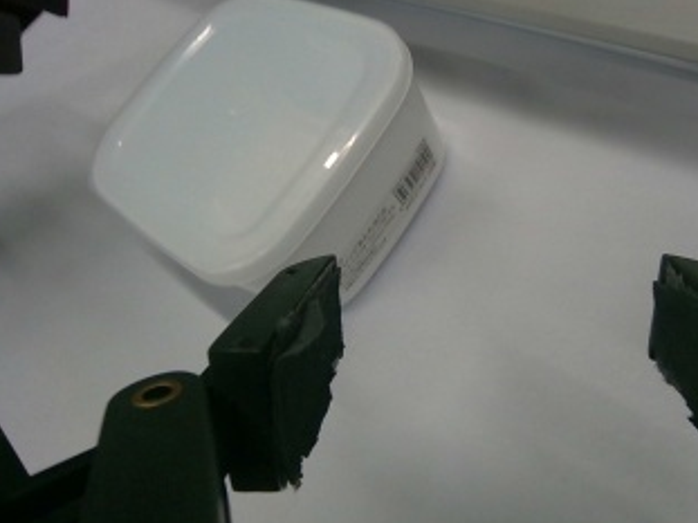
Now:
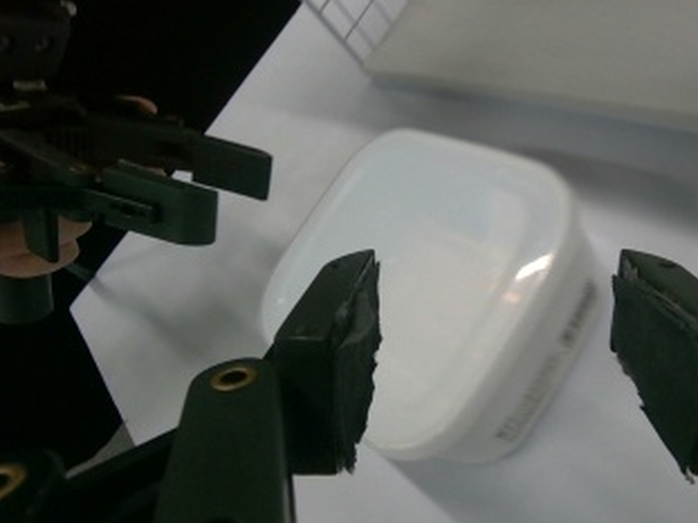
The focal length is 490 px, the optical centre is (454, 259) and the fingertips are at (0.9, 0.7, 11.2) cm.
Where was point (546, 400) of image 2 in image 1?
[383, 252]
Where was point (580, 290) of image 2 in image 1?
[413, 149]
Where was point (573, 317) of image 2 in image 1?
[407, 174]
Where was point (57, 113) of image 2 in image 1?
out of view
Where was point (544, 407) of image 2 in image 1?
[381, 259]
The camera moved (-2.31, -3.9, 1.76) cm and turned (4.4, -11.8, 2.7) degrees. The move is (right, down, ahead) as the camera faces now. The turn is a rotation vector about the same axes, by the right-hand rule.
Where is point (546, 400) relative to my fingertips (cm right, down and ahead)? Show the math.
Same point in image 1: (383, 252)
Lens distortion: small
With the camera's turn undone = (383, 252) rotated by (-4.4, 11.8, -2.7) degrees = (485, 291)
Parallax in y = 291 - 400 = -109 px
Pixels from centre = 291 - 259 = 32 px
Depth = (focal length * move down - pixels from centre * move ahead) / parallax = (490 * (-3.9) - 32 * 1.76) / (-109) = (-1911 - 56.32) / (-109) = -1967.32 / (-109) = 18.0 cm
Right of the camera = (x - centre x) * depth / focal length = (546 - 454) * 18.0 / 490 = 3.4 cm
Down from the camera = (y - centre y) * depth / focal length = (400 - 259) * 18.0 / 490 = 5.2 cm
From the fingertips = (right, down, depth) - fingertips = (3.4, 5.2, 18.0) - (0.9, 0.7, 11.2) = (2.5, 4.5, 6.8) cm
Between the fingers? no
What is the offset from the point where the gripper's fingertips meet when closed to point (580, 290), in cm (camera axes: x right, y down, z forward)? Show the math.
Same point in image 1: (413, 149)
Lens distortion: small
With the camera's turn undone = (413, 149) rotated by (-4.4, 11.8, -2.7) degrees = (510, 187)
Parallax in y = 187 - 290 = -103 px
Pixels from centre = 187 - 259 = -72 px
Depth = (focal length * move down - pixels from centre * move ahead) / parallax = (490 * (-3.9) - (-72) * 1.76) / (-103) = (-1911 - (-126.72)) / (-103) = -1784.28 / (-103) = 17.3 cm
Right of the camera = (x - centre x) * depth / focal length = (580 - 454) * 17.3 / 490 = 4.4 cm
Down from the camera = (y - centre y) * depth / focal length = (290 - 259) * 17.3 / 490 = 1.1 cm
From the fingertips = (right, down, depth) - fingertips = (4.4, 1.1, 17.3) - (0.9, 0.7, 11.2) = (3.5, 0.4, 6.1) cm
Between the fingers? no
